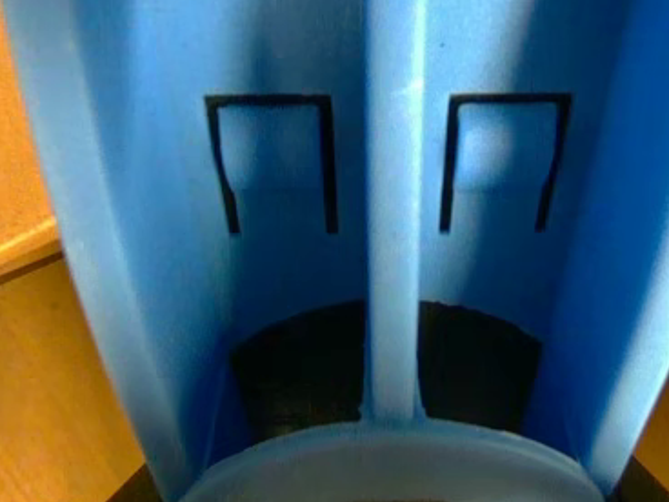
the spot at (346, 197) depth from viewpoint = 6 centimetres.
larger camera distance the spot at (337, 88) or the spot at (11, 397) = The spot at (11, 397).
the spot at (160, 448) depth value = 6 centimetres.
d(the spot at (160, 448), the spot at (469, 171)) = 4 centimetres.
the spot at (469, 171) depth (from camera) = 6 centimetres.
more distant: the spot at (249, 361) or the spot at (402, 150) = The spot at (249, 361).
Euclidean the spot at (402, 150)–the spot at (249, 361) = 4 centimetres.
